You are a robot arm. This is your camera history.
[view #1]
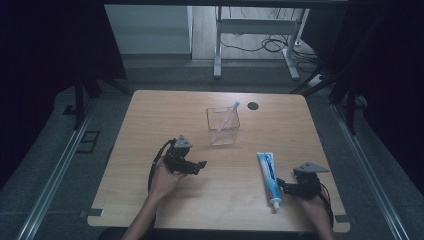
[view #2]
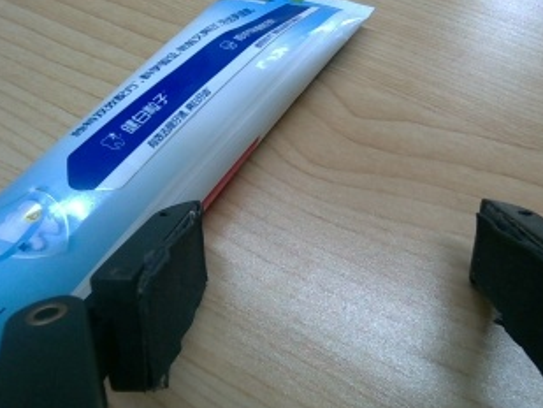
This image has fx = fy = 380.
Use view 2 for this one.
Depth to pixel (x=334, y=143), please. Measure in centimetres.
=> ~12.6 centimeters
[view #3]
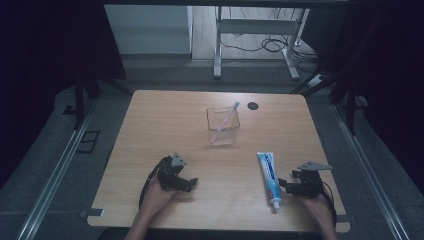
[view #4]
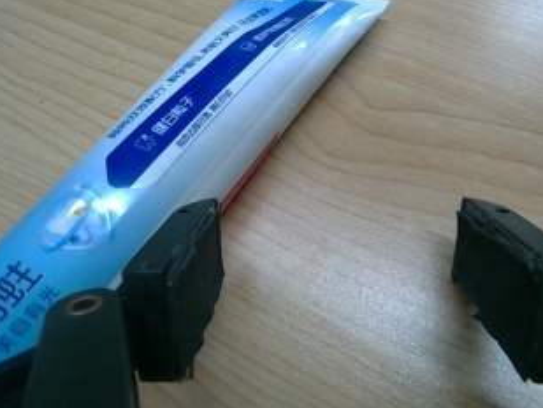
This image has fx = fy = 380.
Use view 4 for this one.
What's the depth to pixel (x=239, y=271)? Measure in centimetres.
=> ~11.5 centimeters
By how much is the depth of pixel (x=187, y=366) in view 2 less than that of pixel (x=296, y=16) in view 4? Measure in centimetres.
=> 4.1 centimeters
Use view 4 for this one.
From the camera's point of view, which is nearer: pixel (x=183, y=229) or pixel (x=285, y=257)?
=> pixel (x=183, y=229)
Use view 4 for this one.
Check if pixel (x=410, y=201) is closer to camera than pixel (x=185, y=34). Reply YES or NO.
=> YES
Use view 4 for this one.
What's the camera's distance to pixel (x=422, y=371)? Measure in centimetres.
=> ~9.4 centimeters
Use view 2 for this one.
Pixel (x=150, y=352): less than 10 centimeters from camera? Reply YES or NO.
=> YES
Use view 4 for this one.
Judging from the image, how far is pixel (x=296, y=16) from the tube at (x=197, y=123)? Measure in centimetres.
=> ~6.4 centimeters
